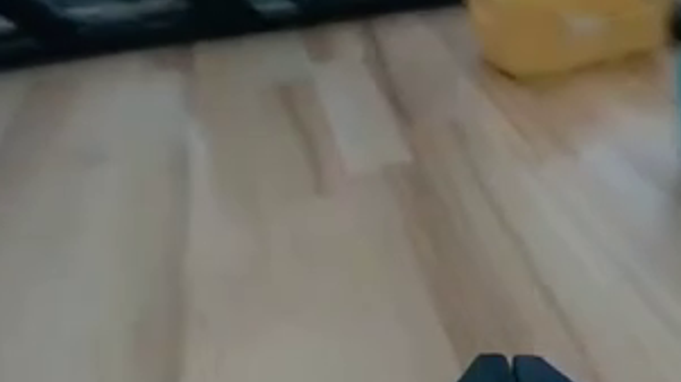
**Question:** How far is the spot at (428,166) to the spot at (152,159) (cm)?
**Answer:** Close to 18.3 centimeters.

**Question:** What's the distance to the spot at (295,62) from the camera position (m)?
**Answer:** 0.637 meters from the camera.

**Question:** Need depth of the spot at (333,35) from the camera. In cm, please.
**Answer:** That's 69.0 centimeters.

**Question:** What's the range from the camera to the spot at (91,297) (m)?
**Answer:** It's about 0.366 meters away.

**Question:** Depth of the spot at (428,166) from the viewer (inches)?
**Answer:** 17.4 inches, roughly.

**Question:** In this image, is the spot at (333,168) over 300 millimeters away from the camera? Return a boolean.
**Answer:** true

